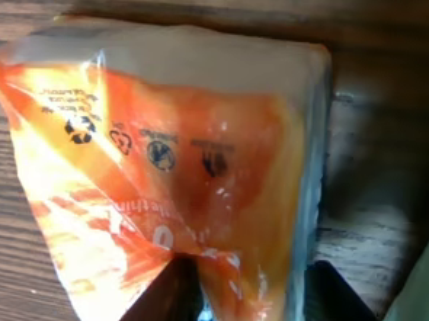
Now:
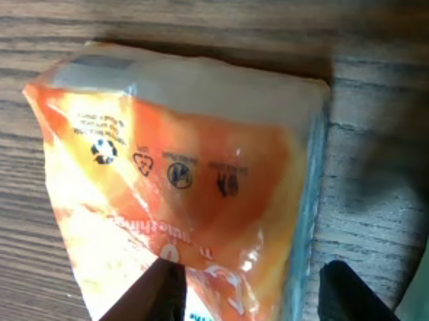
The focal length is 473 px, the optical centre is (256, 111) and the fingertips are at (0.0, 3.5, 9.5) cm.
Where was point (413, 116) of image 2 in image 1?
[425, 86]
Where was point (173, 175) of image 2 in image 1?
[154, 154]
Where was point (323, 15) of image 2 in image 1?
out of view
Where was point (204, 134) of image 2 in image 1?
[183, 108]
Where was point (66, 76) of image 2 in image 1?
[28, 50]
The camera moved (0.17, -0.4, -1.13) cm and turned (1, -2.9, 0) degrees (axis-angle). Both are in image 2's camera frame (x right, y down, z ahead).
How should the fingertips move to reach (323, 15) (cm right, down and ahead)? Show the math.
Same point in image 1: out of view, so can't triangulate
Depth ≈ 8.4 cm
Right of the camera = (x − centre x) × depth / focal length = (323 − 256) × 8.4 / 473 = 1.2 cm
Down from the camera = (y − centre y) × depth / focal length = (15 − 111) × 8.4 / 473 = -1.7 cm
Offset = (right, down, depth) − fingertips = (1.2, -1.7, 8.4) − (0.0, 3.5, 9.5) = (1.2, -5.2, -1.1) cm
Would closing now pinch that exact spot? no
